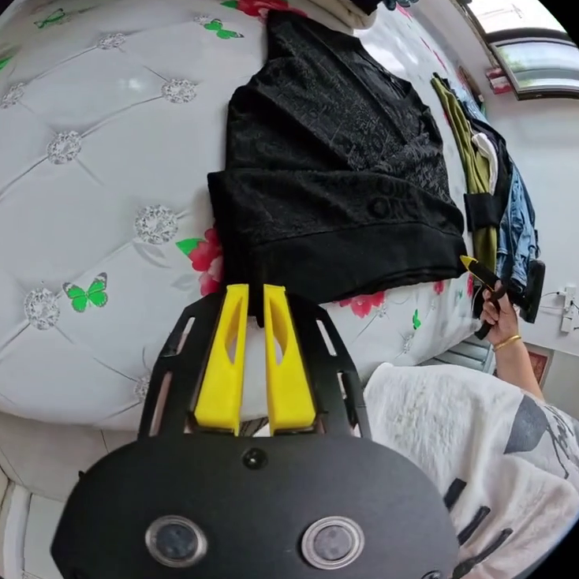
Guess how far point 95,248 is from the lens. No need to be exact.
13 centimetres

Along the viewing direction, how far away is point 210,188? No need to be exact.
17 centimetres

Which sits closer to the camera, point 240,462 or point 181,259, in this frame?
point 240,462

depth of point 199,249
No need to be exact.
18 centimetres

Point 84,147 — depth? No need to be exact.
11 centimetres

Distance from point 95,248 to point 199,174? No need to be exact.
11 centimetres

